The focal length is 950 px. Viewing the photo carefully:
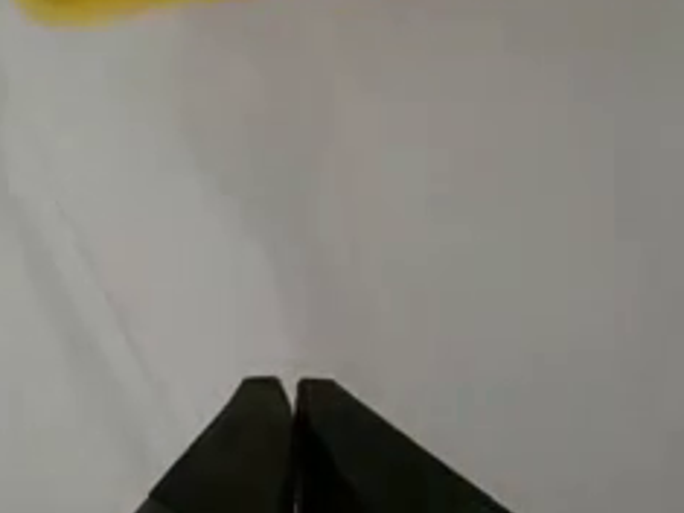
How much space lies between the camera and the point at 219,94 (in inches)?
8.71

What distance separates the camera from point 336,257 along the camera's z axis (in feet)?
0.818

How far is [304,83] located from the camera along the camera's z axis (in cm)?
22.5

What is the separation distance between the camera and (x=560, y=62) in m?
0.235

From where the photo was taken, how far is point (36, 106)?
0.697 ft

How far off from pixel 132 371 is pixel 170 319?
0.020 meters

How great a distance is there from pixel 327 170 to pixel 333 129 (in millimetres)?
11

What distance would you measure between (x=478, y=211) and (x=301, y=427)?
0.165 meters

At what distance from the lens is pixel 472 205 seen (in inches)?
9.83

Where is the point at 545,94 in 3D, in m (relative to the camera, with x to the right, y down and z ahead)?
(0.048, -0.039, 0.239)

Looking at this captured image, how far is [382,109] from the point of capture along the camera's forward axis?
232mm

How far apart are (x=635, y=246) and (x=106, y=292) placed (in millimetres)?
140

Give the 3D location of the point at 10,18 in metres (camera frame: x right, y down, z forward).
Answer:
(-0.074, -0.053, 0.201)

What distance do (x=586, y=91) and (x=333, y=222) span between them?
0.069 metres

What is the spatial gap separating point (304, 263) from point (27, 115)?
8.0 cm

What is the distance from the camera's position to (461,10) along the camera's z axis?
223 mm

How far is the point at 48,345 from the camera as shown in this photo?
24.6 centimetres

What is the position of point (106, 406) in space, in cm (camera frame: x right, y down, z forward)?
(-6.7, 4.2, 25.9)
